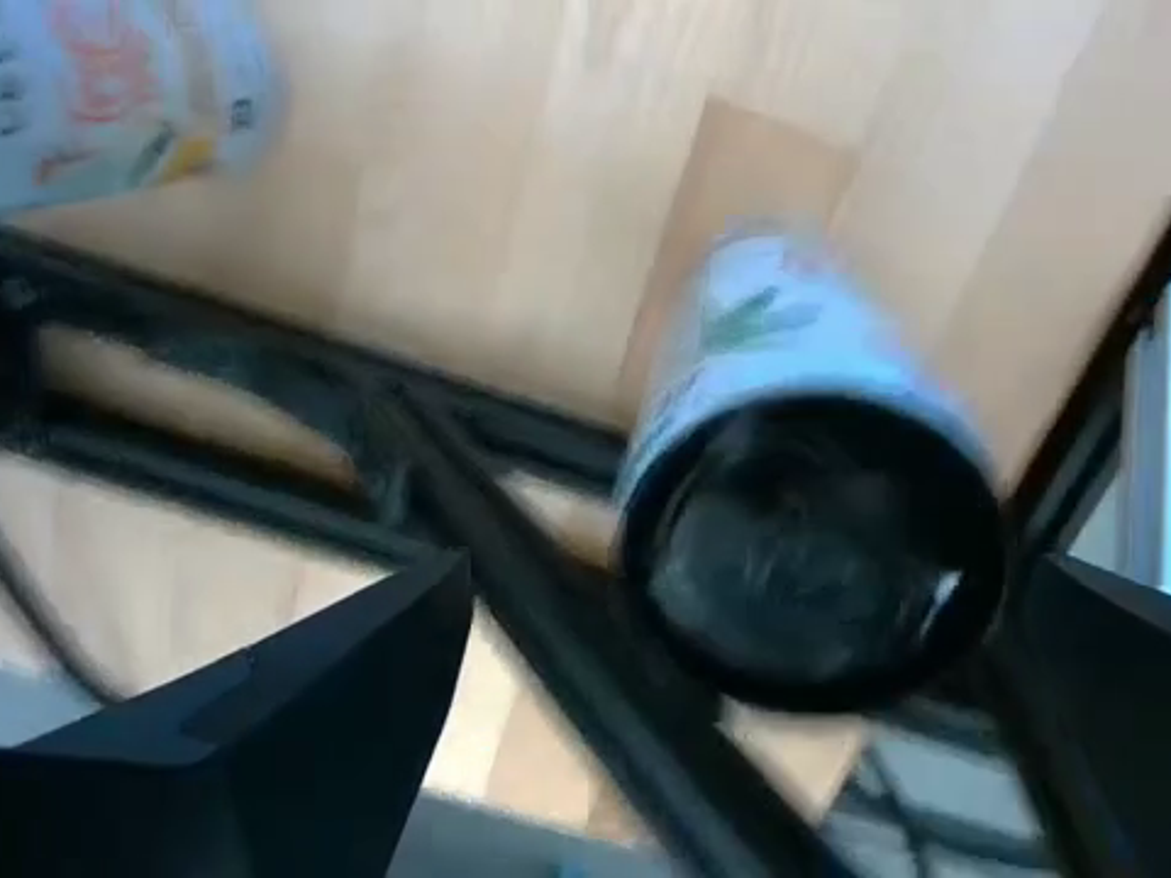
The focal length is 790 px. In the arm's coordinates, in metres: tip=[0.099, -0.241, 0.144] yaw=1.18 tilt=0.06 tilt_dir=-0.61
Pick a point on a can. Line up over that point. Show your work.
Can: pixel (62, 98)
Spot straight below the gripper: (743, 561)
Gap right in the picture ≈ -0.132 m
Gap up in the picture ≈ 0.063 m
Picture right, in the arm's axes = (cos(yaw), sin(yaw)) = (cos(1.18), sin(1.18)) = (0.381, 0.925)
Picture up, in the arm's axes = (-sin(yaw), cos(yaw)) = (-0.925, 0.381)
Move = gap right * picture right + gap up * picture up = -0.132 * (0.381, 0.925) + 0.063 * (-0.925, 0.381) = (-0.109, -0.098) m
New position = tip + move = (0.099, -0.241) + (-0.109, -0.098) = (-0.010, -0.339) m
Length of the move = sqrt((-0.109)^2 + (-0.098)^2) = 0.147 m
Lined up before the move (within 0.02 m)? 0.147 >= 0.02, so no
